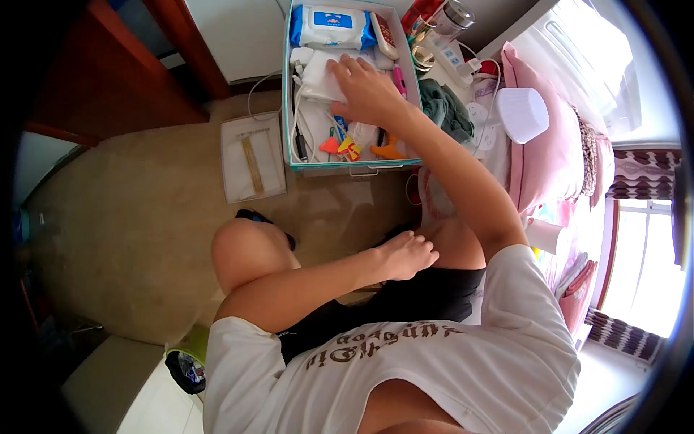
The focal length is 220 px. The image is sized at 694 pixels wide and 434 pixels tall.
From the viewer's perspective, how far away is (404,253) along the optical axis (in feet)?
1.22

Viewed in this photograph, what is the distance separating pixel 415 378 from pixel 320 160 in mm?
353

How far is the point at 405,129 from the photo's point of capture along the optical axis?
280 millimetres

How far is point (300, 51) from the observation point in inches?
12.87

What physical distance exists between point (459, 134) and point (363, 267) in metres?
0.32

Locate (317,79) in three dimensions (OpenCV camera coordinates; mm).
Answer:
(-60, -238, 332)

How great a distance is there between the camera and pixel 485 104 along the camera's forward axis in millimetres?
465

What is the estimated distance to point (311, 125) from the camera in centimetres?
37.2

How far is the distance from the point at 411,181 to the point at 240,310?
72.5 centimetres

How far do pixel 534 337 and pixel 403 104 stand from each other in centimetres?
35.3

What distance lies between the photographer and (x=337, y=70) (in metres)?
0.30

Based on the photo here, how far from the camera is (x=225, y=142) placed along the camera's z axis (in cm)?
74.9

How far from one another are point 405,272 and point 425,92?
0.35 metres

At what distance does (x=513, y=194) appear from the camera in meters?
0.46

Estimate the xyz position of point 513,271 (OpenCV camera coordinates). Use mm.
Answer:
(219, 75, 234)

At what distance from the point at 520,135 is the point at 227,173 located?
912 mm

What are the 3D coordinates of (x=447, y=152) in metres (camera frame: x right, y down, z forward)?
(0.132, -0.087, 0.275)

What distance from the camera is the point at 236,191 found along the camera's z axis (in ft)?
2.49
